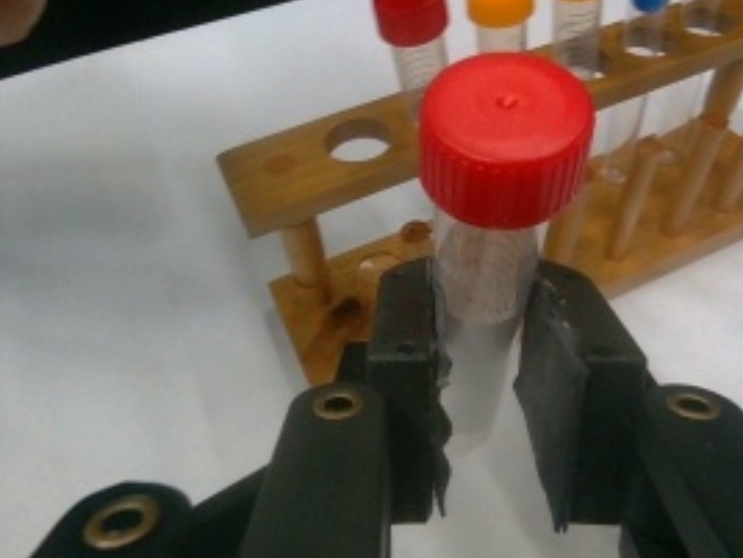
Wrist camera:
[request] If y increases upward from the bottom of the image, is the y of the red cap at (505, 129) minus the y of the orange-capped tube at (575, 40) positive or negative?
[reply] Negative.
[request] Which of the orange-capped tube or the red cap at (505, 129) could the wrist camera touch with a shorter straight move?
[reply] The red cap.
